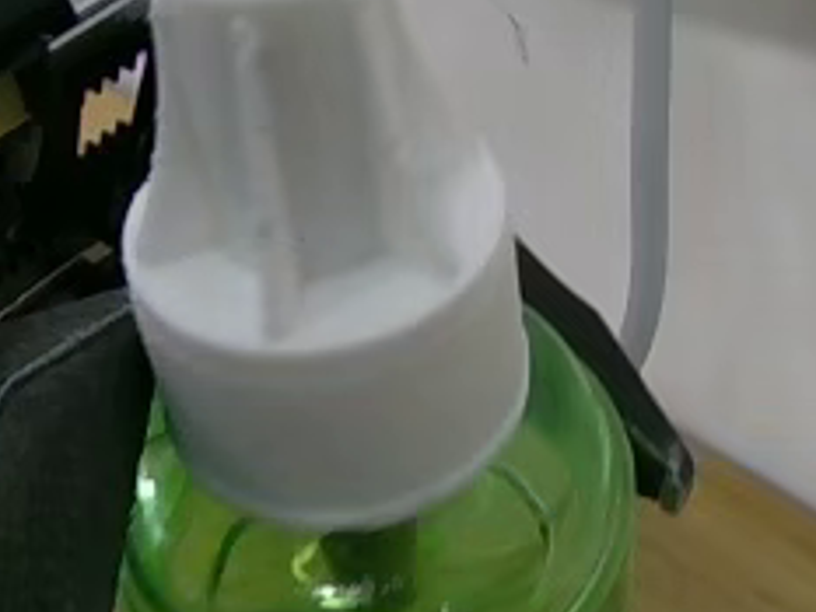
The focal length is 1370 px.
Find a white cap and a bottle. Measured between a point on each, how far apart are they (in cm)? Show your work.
White cap: at (323, 278), depth ≈ 8.7 cm
Bottle: at (383, 522), depth ≈ 9.6 cm
Gap in the image plane ≈ 1.8 cm
Depth gap = 9.6 − 8.7 = 0.9 cm
Distance = √(gap in the image plane² + depth gap²) = √(1.8² + 0.9²) = 2.0 cm
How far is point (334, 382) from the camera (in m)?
0.087
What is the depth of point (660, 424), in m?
0.144
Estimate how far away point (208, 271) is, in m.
0.088
